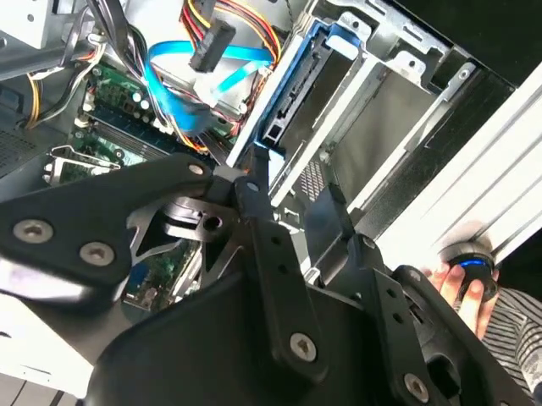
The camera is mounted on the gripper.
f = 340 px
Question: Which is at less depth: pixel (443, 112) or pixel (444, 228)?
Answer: Pixel (443, 112).

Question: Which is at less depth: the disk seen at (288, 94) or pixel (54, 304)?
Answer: Pixel (54, 304).

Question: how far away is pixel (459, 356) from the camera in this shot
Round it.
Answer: 9 cm.

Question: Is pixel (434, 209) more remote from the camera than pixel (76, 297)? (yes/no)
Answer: Yes.

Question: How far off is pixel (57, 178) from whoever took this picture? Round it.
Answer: 35 cm.

